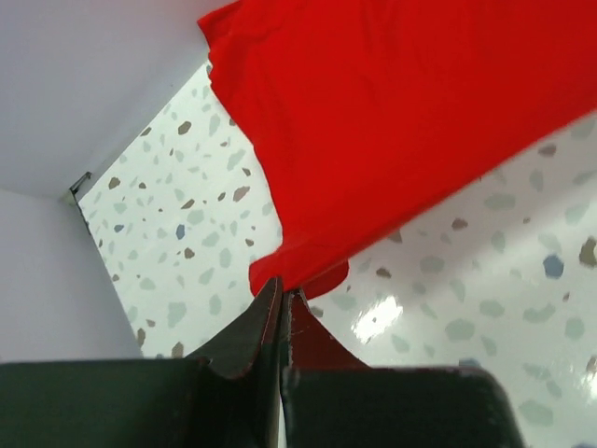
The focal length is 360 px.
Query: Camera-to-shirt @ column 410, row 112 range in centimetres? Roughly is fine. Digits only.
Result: 29
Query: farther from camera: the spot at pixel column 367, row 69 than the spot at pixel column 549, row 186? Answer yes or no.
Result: yes
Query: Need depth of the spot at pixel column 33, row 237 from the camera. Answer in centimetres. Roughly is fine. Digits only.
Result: 41
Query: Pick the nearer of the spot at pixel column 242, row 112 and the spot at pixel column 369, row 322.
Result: spot at pixel column 369, row 322
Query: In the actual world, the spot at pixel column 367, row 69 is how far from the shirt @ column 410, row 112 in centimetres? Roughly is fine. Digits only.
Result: 6
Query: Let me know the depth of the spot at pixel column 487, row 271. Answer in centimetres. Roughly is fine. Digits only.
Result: 26
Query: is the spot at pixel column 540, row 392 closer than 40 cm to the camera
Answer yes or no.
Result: yes
